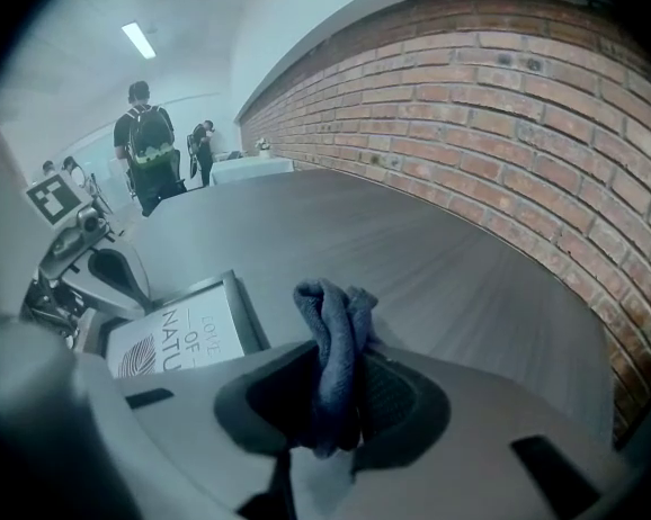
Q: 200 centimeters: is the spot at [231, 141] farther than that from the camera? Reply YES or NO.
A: YES.
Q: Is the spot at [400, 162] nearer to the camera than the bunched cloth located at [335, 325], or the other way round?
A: The bunched cloth located at [335, 325].
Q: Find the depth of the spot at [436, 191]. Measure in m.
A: 0.435 meters.
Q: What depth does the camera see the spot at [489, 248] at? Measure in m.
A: 0.280 meters.
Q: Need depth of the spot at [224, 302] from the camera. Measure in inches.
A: 6.7 inches.
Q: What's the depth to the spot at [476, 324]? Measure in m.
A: 0.151 meters.
